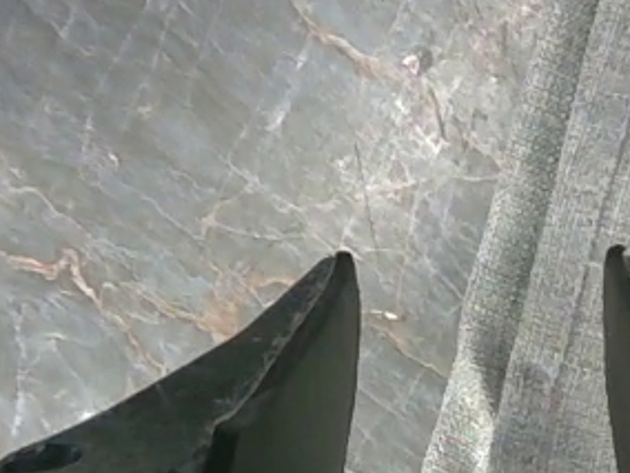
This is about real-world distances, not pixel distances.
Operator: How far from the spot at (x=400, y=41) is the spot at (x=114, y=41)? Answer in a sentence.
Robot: A string stretched from the spot at (x=114, y=41) to the spot at (x=400, y=41) would measure 3.0 inches.
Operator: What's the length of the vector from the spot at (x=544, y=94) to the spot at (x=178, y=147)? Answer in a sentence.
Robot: Going straight from the spot at (x=544, y=94) to the spot at (x=178, y=147) covers 3.7 inches.
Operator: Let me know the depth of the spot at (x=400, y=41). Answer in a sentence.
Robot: The distance between the lens and the spot at (x=400, y=41) is 8.2 inches.
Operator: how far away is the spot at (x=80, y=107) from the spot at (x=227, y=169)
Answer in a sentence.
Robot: Measured point to point, the spot at (x=227, y=169) and the spot at (x=80, y=107) are 1.7 inches apart.
